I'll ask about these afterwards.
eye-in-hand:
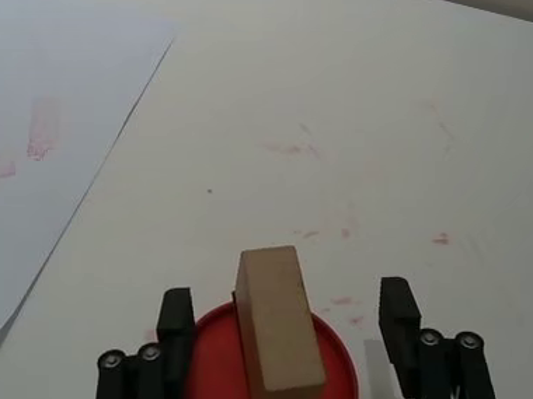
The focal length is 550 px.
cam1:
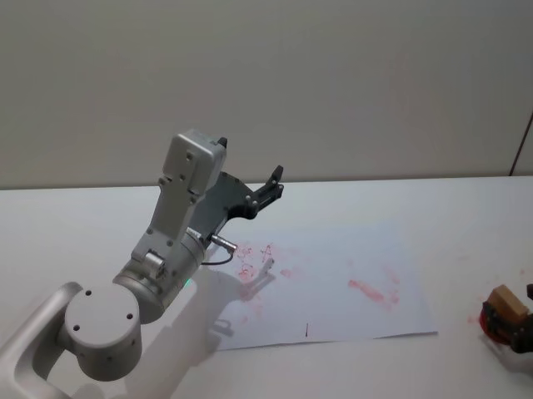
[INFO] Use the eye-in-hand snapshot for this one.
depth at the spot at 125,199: 25.2 cm
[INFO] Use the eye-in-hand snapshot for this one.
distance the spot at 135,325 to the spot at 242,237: 5.9 cm
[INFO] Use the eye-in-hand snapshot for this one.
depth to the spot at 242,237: 25.0 cm
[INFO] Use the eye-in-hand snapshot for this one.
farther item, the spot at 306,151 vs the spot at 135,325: The spot at 306,151
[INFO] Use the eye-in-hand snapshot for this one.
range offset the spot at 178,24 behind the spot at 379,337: 8.0 cm
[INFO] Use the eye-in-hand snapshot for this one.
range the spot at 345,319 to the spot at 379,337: 1.6 cm
